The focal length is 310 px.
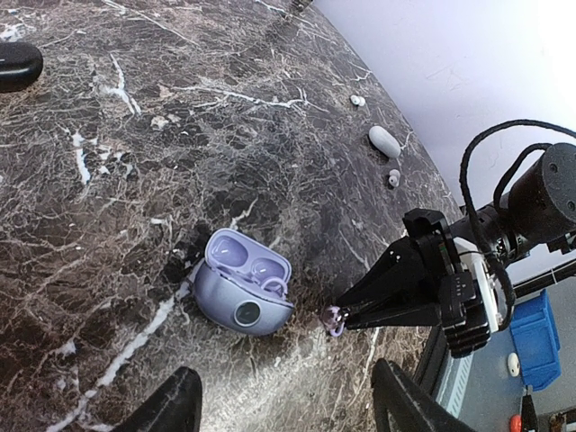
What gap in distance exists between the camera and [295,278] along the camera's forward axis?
9.35 inches

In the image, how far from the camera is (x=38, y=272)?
4.89 inches

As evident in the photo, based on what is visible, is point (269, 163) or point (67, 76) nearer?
point (67, 76)

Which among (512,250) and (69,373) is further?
(512,250)

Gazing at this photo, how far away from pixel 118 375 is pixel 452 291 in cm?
18.4

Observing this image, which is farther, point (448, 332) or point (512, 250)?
point (512, 250)

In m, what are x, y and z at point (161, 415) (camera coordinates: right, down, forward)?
(-0.029, 0.049, 0.061)

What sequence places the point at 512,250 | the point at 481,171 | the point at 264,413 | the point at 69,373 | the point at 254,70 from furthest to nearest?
the point at 481,171, the point at 254,70, the point at 512,250, the point at 264,413, the point at 69,373

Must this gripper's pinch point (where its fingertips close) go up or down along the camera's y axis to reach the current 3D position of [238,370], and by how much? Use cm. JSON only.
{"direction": "down", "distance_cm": 4.1}

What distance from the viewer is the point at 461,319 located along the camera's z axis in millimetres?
131

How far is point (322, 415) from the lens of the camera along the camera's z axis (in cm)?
19.5

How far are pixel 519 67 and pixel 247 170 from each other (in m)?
0.704

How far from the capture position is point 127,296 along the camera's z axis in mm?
153

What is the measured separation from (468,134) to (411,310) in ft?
2.056

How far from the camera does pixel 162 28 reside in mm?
263

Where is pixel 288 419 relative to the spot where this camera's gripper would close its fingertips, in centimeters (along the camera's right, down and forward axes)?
(0.3, 8.2, 8.5)

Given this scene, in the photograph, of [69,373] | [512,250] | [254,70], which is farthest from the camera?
[254,70]

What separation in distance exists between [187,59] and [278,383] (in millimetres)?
291

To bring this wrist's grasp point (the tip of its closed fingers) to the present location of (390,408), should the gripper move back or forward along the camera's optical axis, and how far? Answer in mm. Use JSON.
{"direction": "back", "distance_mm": 27}

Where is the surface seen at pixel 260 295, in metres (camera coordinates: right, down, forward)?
(-0.011, 0.044, 0.168)

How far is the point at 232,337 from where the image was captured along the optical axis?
183mm

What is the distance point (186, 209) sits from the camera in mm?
202

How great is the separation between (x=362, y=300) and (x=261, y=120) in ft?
0.633

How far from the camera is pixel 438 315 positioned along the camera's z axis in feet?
0.675

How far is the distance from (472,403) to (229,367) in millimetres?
401

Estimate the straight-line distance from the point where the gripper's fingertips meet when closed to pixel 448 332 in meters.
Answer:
0.096

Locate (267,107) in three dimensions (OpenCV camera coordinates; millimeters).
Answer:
(-14, -116, 314)
